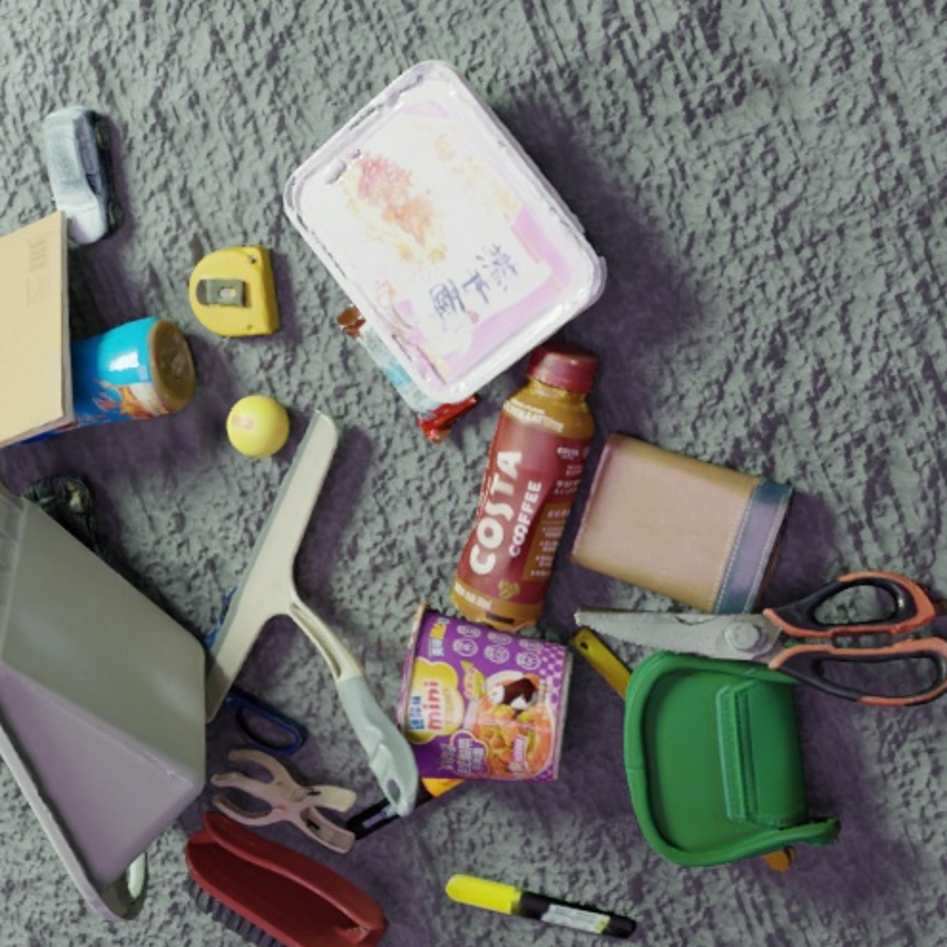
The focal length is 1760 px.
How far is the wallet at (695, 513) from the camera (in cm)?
105.2
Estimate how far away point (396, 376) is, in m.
1.085
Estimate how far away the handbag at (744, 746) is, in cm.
103.9
